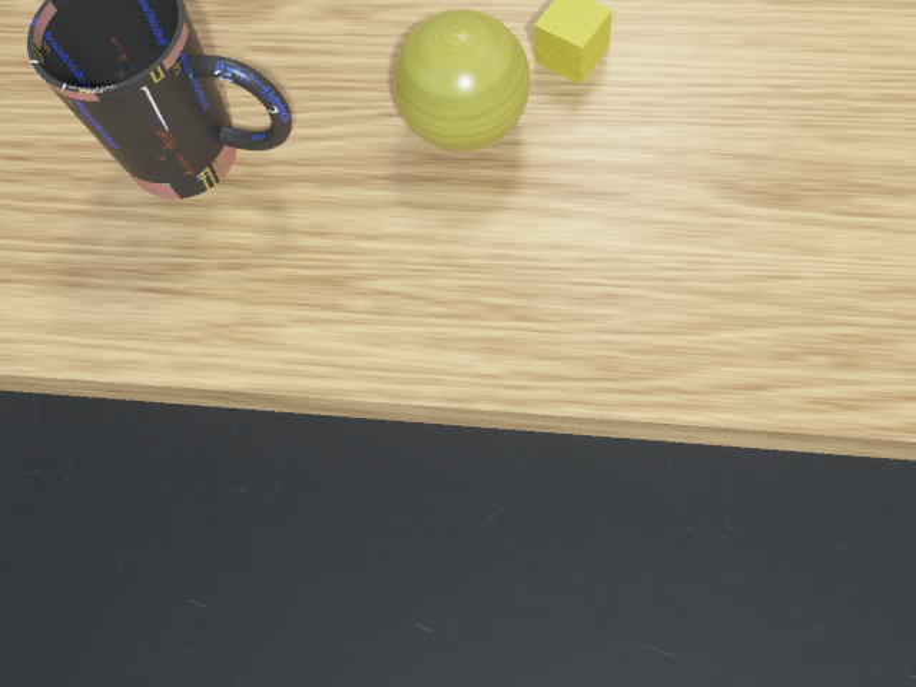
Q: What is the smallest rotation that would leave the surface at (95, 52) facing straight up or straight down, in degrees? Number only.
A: 86
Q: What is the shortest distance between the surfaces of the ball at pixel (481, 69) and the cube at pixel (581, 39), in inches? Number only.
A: 0.7
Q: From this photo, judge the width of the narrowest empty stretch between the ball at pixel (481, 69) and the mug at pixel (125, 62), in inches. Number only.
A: 2.0
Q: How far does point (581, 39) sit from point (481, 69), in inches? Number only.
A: 2.8
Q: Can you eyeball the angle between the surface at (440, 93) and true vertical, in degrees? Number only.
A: 41
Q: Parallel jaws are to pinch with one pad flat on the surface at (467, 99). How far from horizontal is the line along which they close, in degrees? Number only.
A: 38
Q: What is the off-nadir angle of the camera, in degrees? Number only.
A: 23
